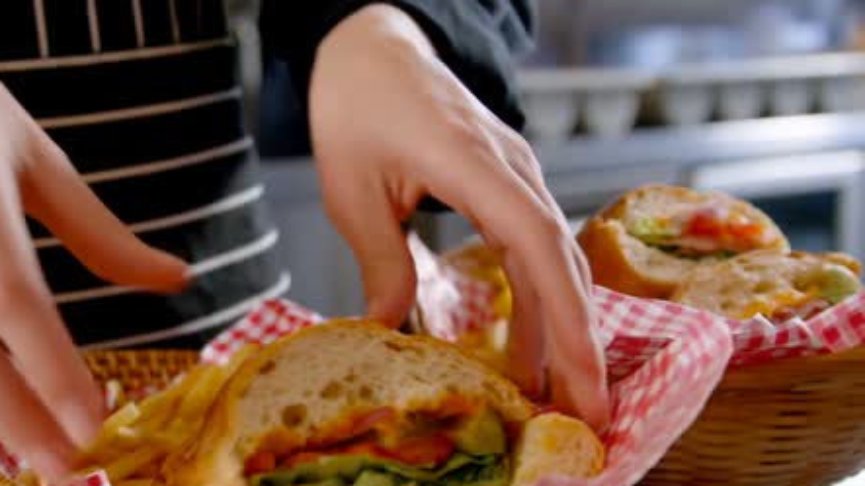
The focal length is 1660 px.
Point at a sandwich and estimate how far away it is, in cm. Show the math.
Location: (370, 430)
Endpoints: (166, 461), (584, 426)
Size in pixels = sqrt((584 - 166)**2 + (461 - 426)**2) = 419 px
Real size ~ 17.4 cm
Depth = focal length * real size / size in pixels = 1660 * 17.4 / 419 = 68.9 cm
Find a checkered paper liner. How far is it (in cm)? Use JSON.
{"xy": [627, 445], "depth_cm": 66.3}
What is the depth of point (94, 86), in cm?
91.9
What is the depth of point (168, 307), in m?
0.963
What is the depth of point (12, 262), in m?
0.591
